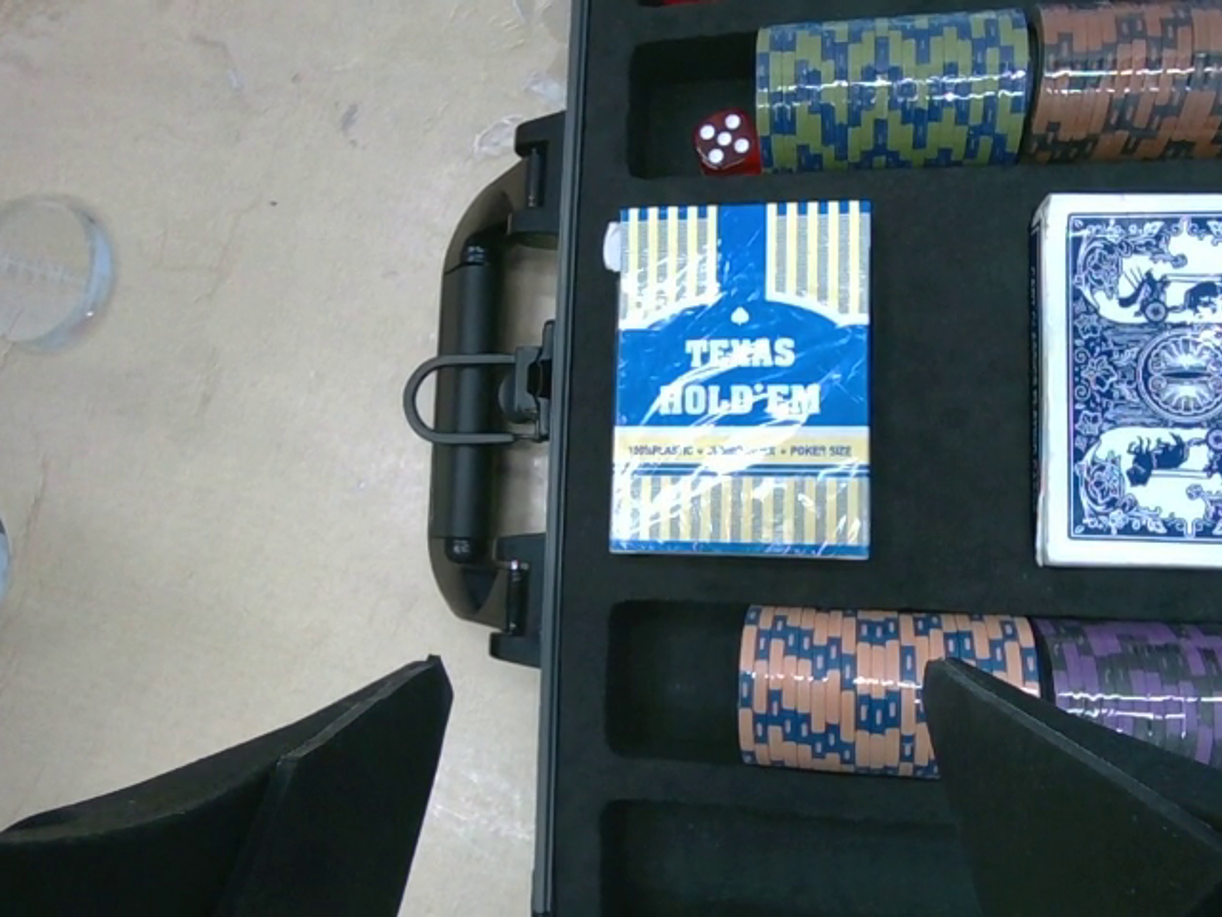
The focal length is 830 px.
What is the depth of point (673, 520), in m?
0.21
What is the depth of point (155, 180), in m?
0.32
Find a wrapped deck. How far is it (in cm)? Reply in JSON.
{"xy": [741, 379], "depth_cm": 21.1}
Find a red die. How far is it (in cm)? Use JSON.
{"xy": [728, 140], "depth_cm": 23.1}
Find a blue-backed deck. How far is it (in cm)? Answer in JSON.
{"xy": [1188, 381], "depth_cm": 19.6}
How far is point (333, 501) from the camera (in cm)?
29.4
